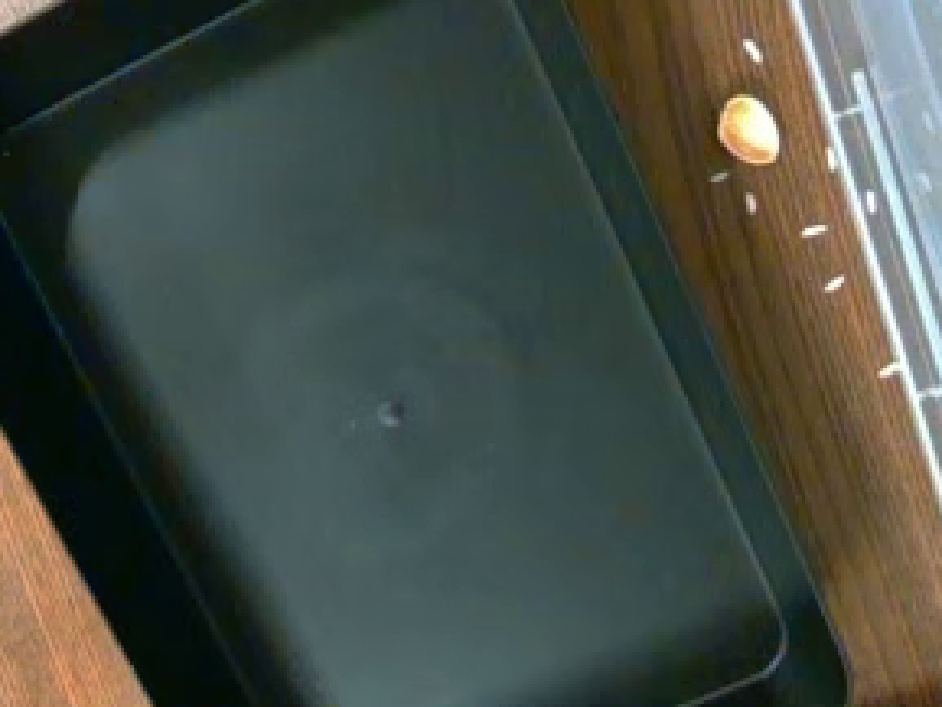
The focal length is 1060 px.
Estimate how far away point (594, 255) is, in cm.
31.2
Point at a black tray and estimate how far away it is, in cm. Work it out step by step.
Location: (268, 200)
Opposite edges: (61, 530), (674, 264)
Apparent span = sqrt((674 - 61)**2 + (530 - 264)**2) = 668 px
Physical span ~ 19.3 cm
Distance from the camera = focal length * physical span / apparent span = 1060 * 19.3 / 668 = 30.6 cm
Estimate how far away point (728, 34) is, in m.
0.299
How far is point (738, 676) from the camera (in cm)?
33.6
